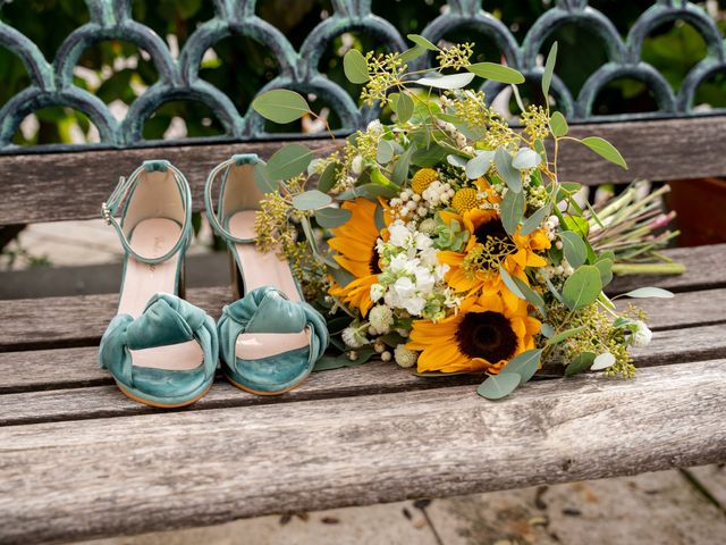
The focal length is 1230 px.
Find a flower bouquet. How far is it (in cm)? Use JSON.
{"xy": [450, 229], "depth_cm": 107.3}
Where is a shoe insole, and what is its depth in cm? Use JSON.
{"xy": [151, 285], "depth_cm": 122.8}
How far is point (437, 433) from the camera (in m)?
1.01
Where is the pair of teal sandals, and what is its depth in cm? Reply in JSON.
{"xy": [180, 329], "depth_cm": 106.4}
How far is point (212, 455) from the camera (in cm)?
97.5
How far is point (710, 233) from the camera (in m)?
1.65
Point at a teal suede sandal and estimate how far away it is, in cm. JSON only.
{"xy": [151, 296], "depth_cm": 121.0}
